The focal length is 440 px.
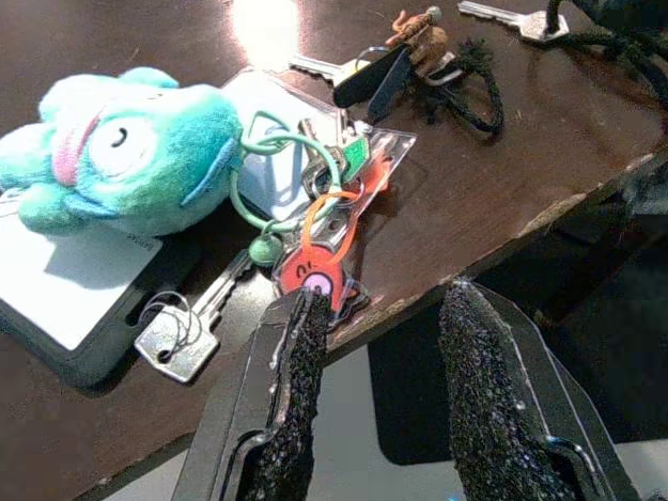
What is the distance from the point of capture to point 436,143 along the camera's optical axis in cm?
18.5

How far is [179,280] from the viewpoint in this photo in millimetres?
164

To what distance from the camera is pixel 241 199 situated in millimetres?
180

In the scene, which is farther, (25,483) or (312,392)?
(25,483)

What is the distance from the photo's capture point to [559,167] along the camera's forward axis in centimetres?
17.2

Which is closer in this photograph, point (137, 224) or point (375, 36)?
point (137, 224)

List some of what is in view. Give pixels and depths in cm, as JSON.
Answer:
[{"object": "plush toy", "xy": [125, 153], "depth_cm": 14.4}, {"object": "keys", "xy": [312, 205], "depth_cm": 16.0}, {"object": "orange tag", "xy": [312, 276], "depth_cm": 14.5}]

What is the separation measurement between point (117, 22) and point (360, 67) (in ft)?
0.489

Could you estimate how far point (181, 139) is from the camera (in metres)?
0.146

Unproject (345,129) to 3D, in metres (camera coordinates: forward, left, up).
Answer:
(0.190, -0.005, 0.053)

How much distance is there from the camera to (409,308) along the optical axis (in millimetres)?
157

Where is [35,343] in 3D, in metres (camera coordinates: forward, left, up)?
(0.156, 0.106, -0.033)

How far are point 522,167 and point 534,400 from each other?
127 millimetres

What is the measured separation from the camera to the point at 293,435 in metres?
0.071

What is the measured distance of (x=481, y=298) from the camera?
9.3 cm

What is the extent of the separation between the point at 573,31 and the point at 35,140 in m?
0.231

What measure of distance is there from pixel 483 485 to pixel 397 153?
0.124 metres
